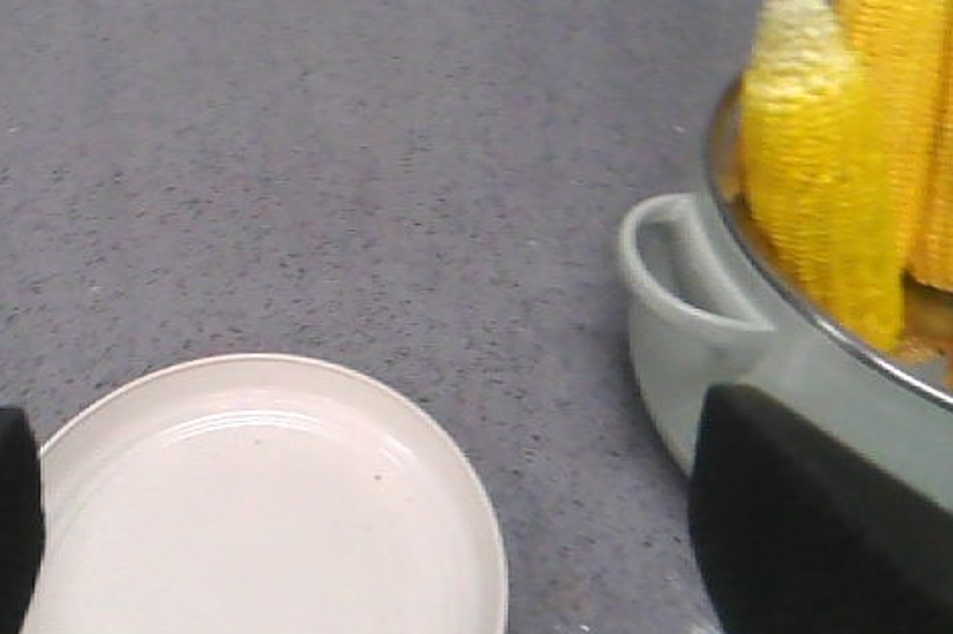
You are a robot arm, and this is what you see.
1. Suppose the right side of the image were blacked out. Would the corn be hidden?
yes
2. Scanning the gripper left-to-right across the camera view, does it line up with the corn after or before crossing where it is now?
after
